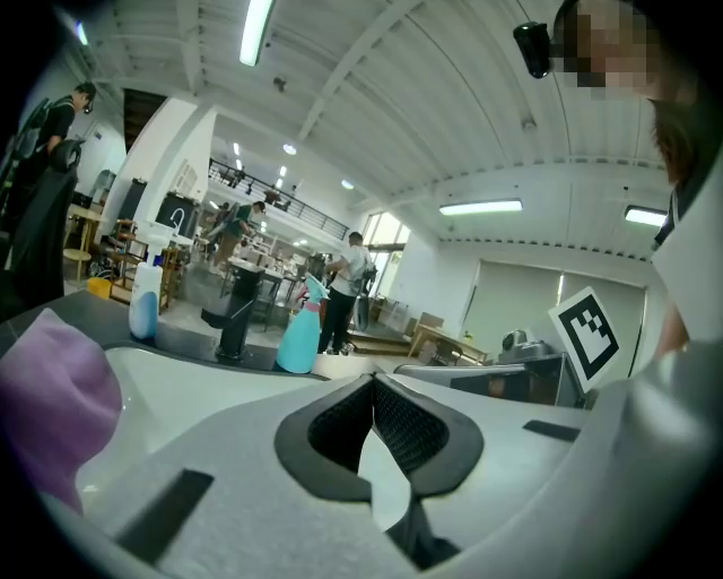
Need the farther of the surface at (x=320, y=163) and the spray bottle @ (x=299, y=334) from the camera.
The surface at (x=320, y=163), I'd say.
